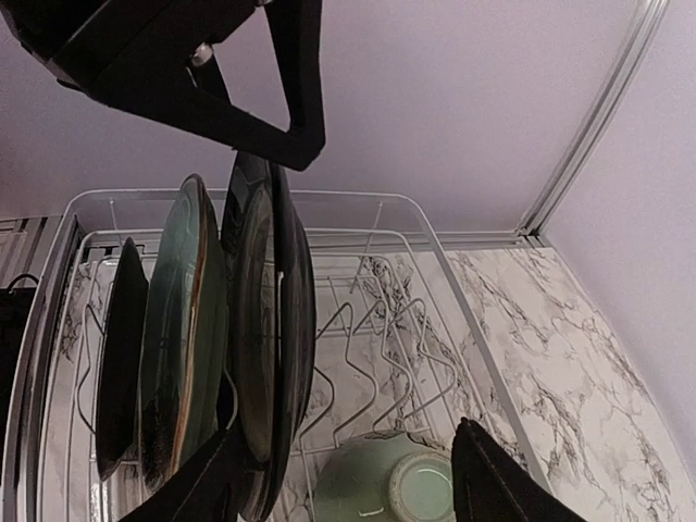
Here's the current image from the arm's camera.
Q1. Tell me the distance from the viewpoint to the small pale green bowl at column 392, row 479. Give it in centimeters.
A1. About 19.9 cm

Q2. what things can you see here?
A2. plates, a pale green bowl, a wire rack, a marbled surface

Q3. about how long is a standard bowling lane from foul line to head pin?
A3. it's about 60 feet, or roughly 18 metres.

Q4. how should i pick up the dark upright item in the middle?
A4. grip it gently by the rim and lift it straight up so it doesn't knock its neighbours.

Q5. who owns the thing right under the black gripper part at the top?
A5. i can't tell who owns it from a photo.

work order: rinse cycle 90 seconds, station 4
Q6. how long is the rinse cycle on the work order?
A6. 90 seconds

